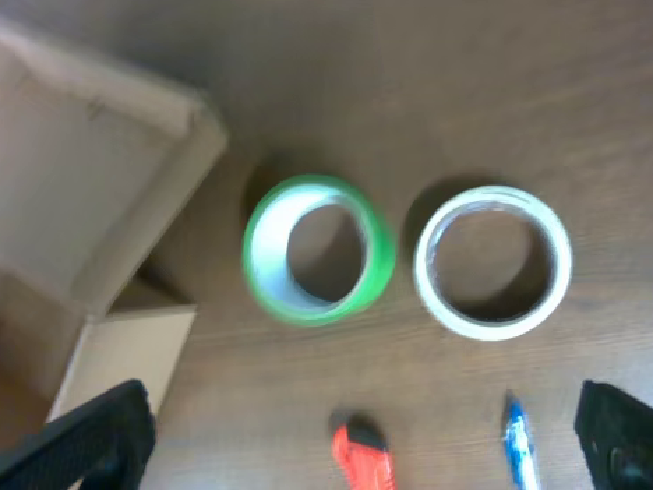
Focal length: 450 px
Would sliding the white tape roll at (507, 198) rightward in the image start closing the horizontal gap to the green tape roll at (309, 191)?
no
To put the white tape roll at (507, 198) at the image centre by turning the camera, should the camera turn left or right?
right
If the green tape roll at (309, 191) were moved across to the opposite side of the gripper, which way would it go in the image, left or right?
right
